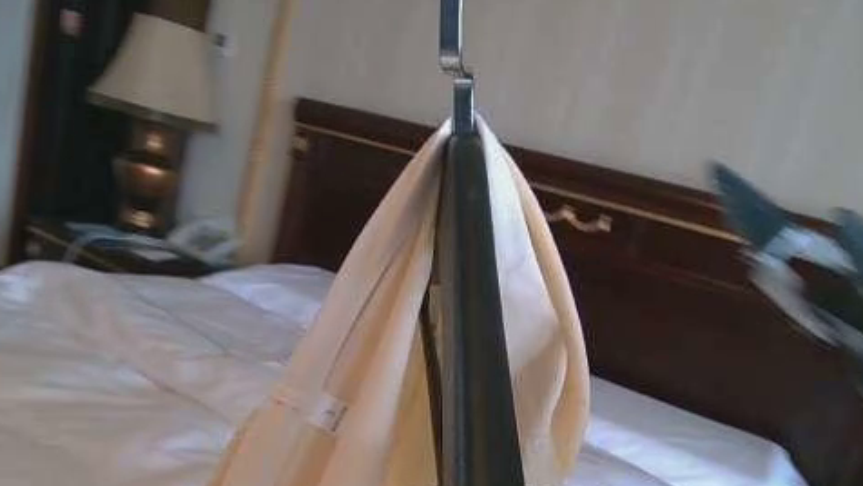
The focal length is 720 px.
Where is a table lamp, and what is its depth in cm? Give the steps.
Location: (156, 78)
Endpoints: (117, 186), (186, 28)
Size in the image = sqrt((186 - 117)^2 + (186 - 28)^2) = 172 px
Real size: about 59.4 cm
Depth = focal length * real size / size in the image = 720 * 59.4 / 172 = 248.7 cm
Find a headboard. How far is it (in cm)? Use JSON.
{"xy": [677, 323], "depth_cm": 183.3}
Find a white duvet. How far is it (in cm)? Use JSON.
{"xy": [51, 408], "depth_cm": 107.9}
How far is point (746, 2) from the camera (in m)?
1.729
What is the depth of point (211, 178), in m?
2.695
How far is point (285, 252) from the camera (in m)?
2.453
